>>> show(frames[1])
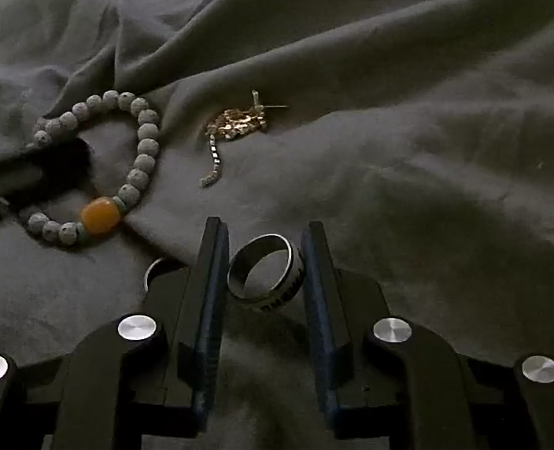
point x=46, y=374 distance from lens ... 75 mm
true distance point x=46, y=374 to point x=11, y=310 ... 122 mm
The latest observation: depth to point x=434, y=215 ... 127 mm
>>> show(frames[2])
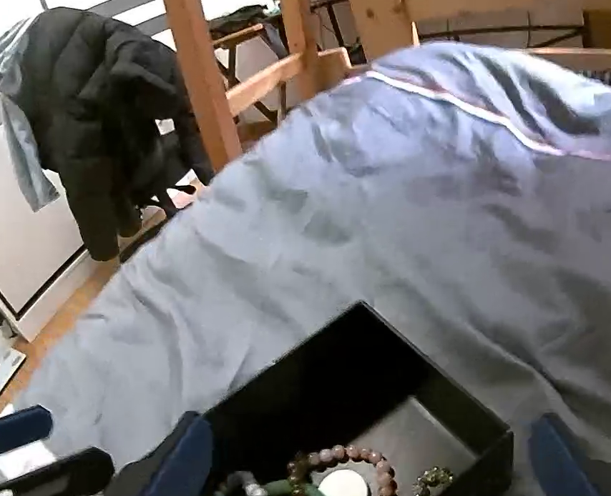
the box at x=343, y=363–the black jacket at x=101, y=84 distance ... 1192 mm
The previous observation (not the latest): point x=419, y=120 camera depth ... 135 mm
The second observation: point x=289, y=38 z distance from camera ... 780 mm
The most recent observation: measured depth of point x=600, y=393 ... 195 mm
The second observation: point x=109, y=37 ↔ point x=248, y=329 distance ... 1127 mm
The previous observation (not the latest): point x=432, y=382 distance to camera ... 69 mm
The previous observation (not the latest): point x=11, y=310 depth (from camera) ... 176 mm
